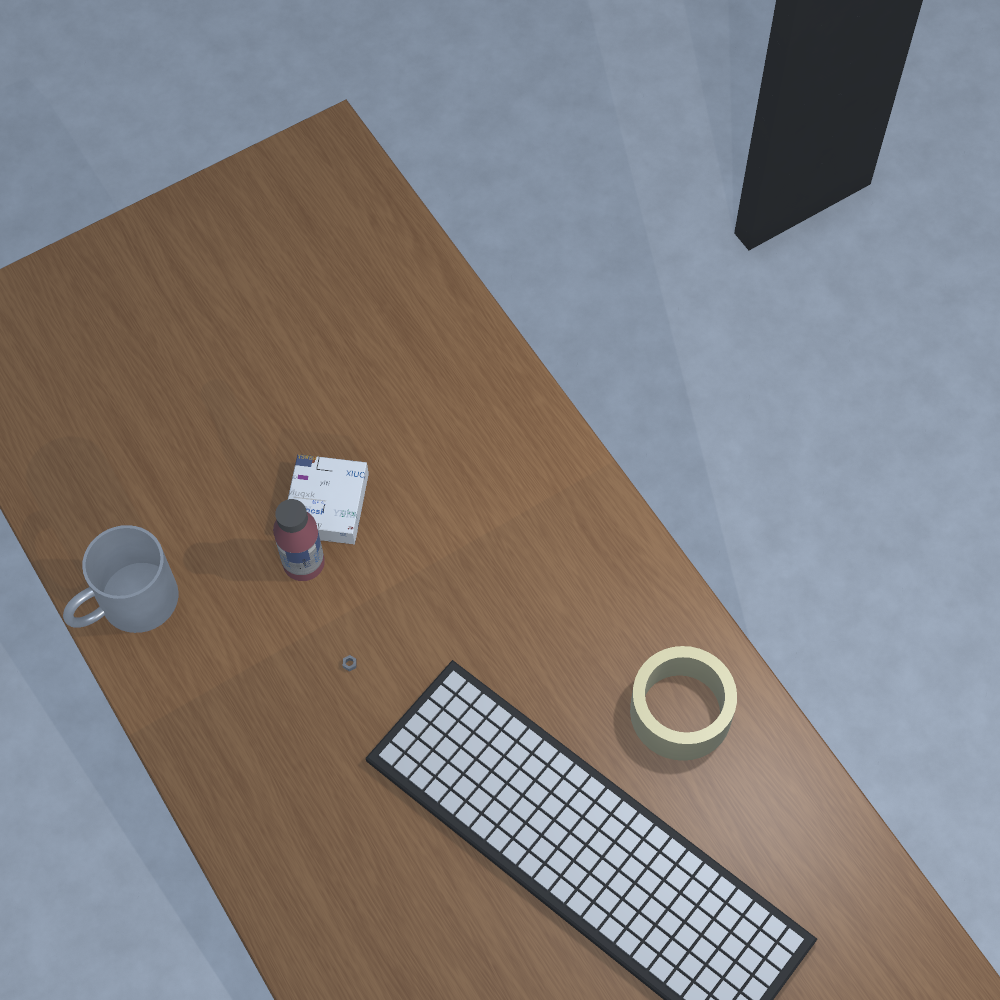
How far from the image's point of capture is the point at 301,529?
1.73 m

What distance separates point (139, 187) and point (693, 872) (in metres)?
1.95

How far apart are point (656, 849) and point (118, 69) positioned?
2.15 meters

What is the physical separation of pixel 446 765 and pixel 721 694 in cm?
27.3

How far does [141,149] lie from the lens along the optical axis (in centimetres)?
322.0

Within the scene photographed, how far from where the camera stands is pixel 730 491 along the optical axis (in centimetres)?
289.5

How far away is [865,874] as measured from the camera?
1670 mm

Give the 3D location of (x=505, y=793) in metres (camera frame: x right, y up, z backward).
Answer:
(0.005, -0.277, -1.692)

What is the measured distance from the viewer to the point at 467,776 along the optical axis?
1703mm

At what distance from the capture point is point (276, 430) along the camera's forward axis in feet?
6.21

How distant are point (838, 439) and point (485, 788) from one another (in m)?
1.42

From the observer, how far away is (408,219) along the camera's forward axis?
201.3cm

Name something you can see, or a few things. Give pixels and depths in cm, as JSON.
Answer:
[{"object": "bottle", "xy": [298, 541], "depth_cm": 173.8}, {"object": "mug", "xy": [124, 574], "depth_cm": 181.4}]

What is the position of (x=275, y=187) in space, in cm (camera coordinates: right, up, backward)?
(-25.5, 35.5, -203.5)

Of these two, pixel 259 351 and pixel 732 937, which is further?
pixel 259 351

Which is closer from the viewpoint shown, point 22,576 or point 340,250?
point 340,250

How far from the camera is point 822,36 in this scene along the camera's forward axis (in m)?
2.67
